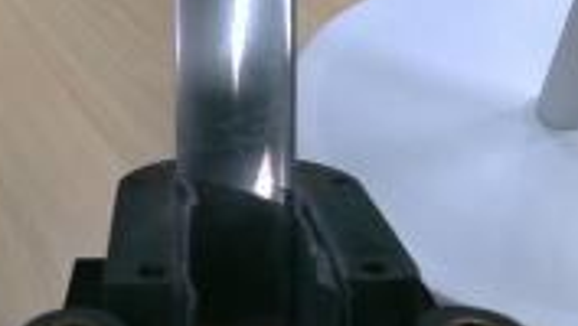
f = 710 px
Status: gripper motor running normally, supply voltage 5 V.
> How far is the spot at column 233, row 96 from where the picture was taken? [centimetres]
8.9 cm
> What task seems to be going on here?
The gripper seems to be holding or reaching for a shiny metal-looking object.
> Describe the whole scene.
A black gripper is at the bottom of the view, with a shiny, silver, metal-looking piece extending up from between its jaws. Behind it is a light wood-grain surface on the left and a large, round-edged white surface on the right. Part of a pale grey post-like object shows at the right edge.
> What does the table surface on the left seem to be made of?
It seems to be made of light wood or a wood-look material.
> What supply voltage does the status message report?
5 V
